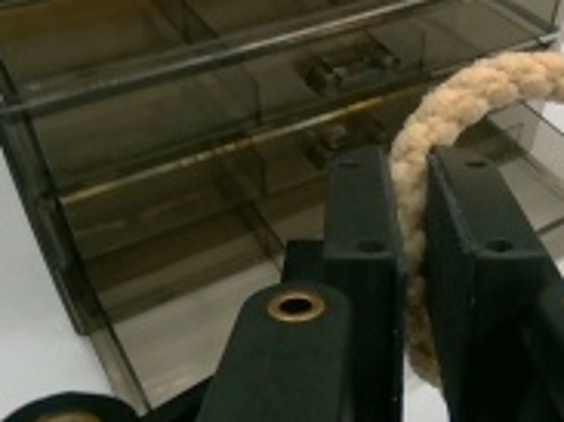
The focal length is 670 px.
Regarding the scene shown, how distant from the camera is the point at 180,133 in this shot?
0.231 metres

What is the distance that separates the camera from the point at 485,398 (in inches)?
3.27

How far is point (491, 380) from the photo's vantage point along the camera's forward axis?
82mm

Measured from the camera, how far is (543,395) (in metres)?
0.074

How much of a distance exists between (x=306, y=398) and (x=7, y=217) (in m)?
0.288

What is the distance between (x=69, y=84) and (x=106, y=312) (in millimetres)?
98

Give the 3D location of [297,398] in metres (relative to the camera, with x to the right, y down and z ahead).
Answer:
(0.002, 0.017, 0.062)

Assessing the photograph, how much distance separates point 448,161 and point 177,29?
21.4cm

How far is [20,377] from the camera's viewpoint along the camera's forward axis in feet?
0.845

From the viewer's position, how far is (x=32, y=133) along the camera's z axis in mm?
206

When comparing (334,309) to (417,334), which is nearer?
(334,309)

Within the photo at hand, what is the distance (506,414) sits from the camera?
8.4cm

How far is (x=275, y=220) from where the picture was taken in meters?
0.278

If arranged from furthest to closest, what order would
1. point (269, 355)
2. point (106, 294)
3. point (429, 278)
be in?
point (106, 294)
point (429, 278)
point (269, 355)

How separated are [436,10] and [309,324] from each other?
0.679ft

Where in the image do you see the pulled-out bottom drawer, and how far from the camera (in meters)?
[540,180], 0.324 meters

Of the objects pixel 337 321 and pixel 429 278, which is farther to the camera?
pixel 429 278

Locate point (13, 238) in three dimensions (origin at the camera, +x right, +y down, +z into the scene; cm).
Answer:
(-11.7, 1.3, 31.1)
